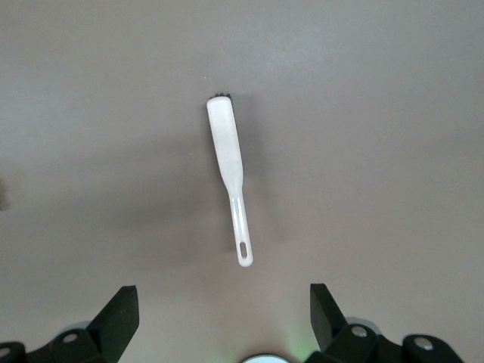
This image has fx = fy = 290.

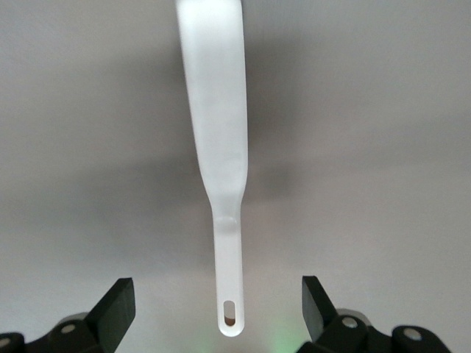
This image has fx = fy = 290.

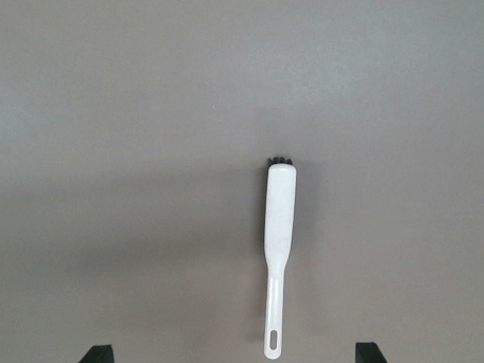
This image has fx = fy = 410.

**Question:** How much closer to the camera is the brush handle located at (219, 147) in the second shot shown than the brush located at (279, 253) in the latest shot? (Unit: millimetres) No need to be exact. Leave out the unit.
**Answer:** 377

